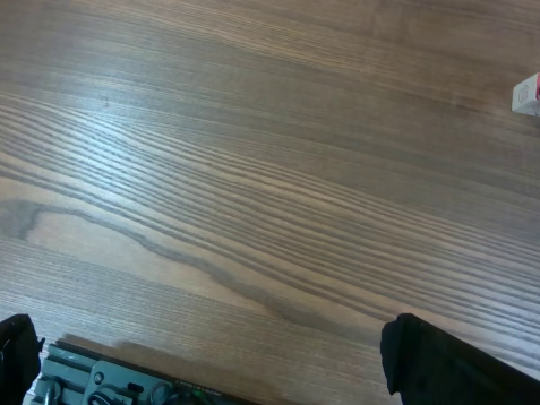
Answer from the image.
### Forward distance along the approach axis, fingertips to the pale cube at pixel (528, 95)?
30.4 cm in the pointing direction.

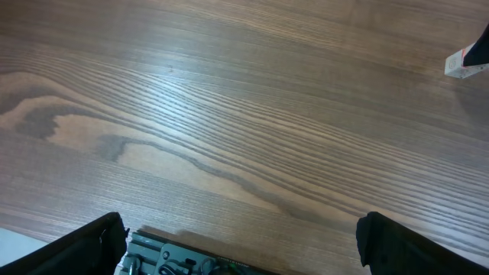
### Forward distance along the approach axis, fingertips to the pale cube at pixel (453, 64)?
30.8 cm in the pointing direction.

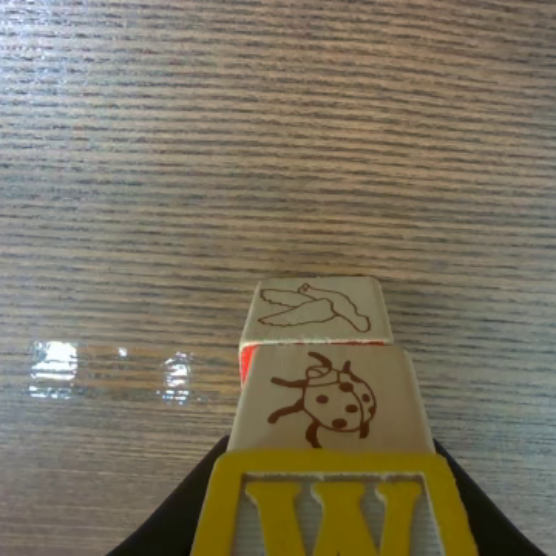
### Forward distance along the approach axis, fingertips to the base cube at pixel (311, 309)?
2.2 cm in the pointing direction.

